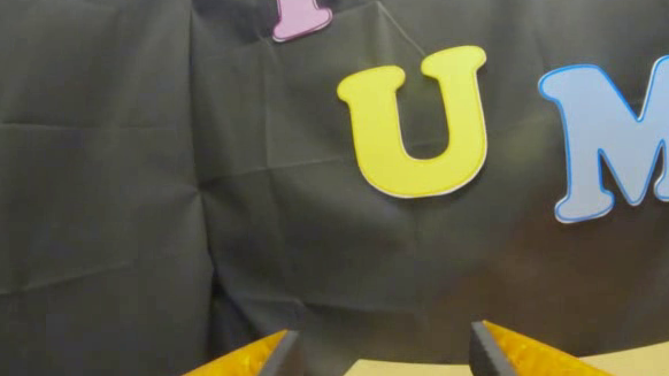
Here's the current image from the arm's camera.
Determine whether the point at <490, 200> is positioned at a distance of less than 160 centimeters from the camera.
Yes.

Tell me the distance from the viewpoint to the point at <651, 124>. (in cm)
50.5 centimeters.

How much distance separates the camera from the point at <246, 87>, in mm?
1044 millimeters.

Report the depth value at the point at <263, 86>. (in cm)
101.1 centimeters.

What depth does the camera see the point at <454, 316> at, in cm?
74.1 centimeters.

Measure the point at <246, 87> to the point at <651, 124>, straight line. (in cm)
105.0 centimeters.

